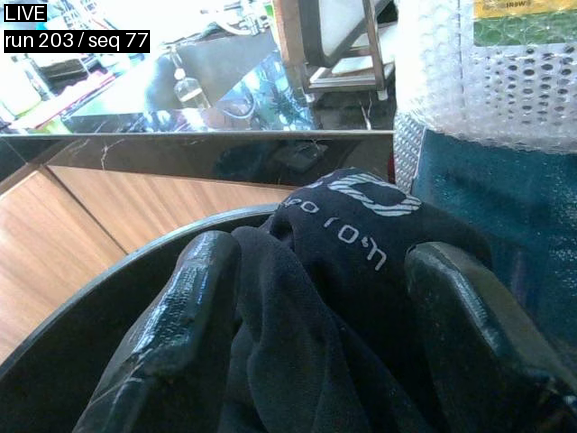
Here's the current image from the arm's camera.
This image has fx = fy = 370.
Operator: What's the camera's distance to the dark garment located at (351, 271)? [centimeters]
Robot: 12.7 centimetres
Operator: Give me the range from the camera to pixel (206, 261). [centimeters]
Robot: 7.8 centimetres
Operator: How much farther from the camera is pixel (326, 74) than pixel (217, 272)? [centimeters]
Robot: 44.2 centimetres
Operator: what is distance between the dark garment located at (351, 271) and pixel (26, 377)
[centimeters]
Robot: 20.8 centimetres
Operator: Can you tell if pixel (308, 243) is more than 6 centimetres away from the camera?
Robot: yes
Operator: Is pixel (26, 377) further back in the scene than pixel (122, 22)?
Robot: no
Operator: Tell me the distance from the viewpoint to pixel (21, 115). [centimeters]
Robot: 113.4 centimetres
